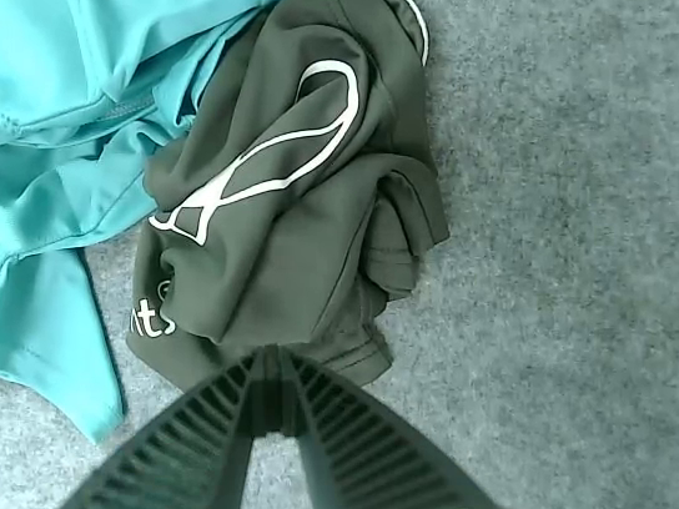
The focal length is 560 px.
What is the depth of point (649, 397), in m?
0.26
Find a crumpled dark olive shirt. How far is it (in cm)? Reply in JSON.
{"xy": [291, 205], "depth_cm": 20.8}
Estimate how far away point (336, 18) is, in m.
0.22
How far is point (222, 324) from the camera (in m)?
0.20
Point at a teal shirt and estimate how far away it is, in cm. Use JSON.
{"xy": [41, 141], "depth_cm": 22.7}
